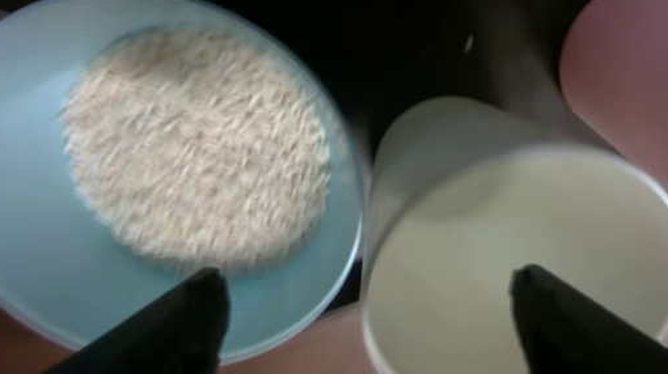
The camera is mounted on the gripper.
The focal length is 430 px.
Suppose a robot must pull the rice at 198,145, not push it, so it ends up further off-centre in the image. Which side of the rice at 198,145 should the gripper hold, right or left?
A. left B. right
A.
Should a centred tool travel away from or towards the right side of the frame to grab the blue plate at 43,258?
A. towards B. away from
B.
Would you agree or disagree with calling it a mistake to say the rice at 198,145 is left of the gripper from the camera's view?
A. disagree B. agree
A.
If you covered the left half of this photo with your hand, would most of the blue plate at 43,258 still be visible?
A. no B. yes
A.
